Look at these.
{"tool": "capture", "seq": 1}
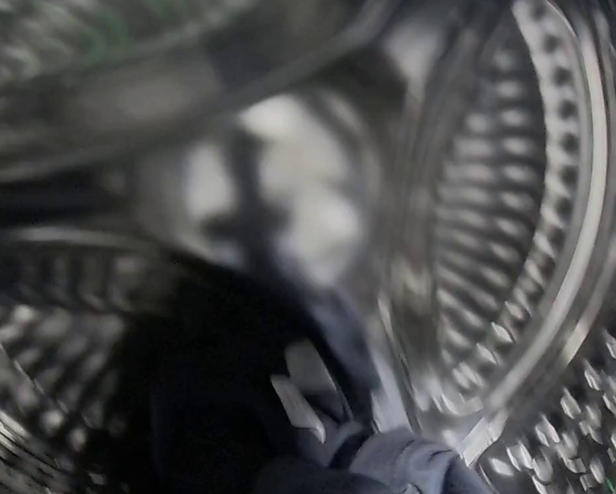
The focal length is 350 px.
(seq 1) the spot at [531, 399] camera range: 236mm
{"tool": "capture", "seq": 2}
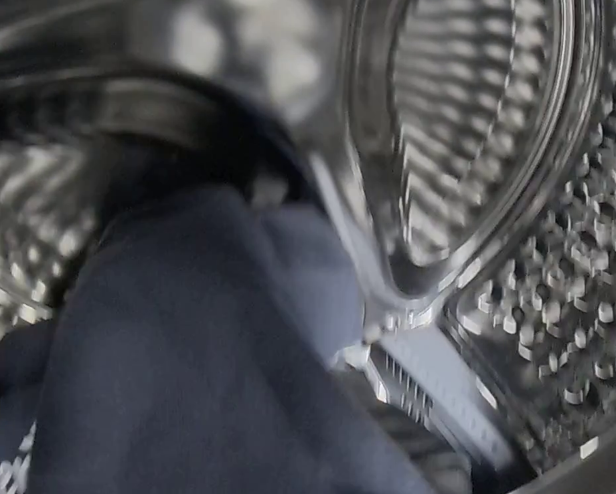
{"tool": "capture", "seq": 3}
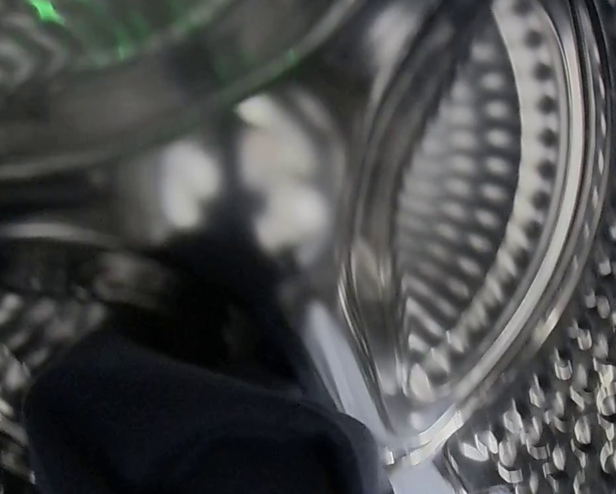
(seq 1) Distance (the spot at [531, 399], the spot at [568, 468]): 64mm
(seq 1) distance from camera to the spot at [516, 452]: 224mm
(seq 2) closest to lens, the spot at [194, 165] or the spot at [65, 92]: The spot at [65, 92]
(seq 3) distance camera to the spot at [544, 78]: 238mm
